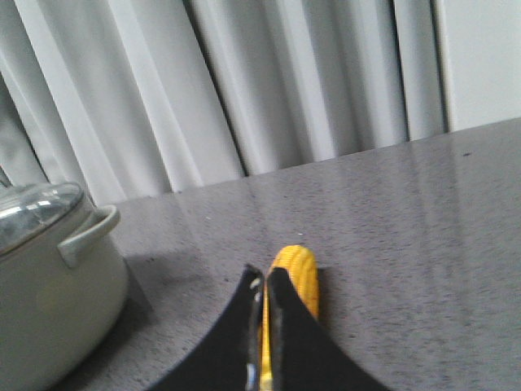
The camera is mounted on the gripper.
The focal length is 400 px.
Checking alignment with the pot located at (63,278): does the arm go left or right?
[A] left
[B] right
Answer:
A
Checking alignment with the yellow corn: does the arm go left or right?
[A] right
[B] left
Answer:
A
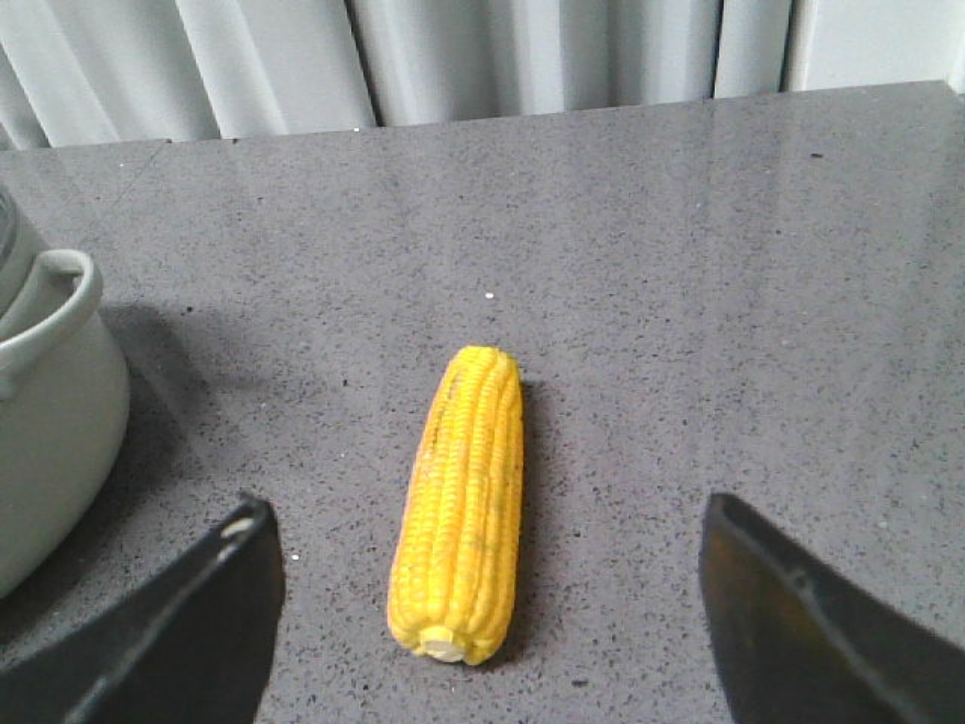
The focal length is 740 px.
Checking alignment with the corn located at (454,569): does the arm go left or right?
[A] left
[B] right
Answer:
A
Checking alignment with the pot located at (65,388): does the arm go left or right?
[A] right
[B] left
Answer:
B
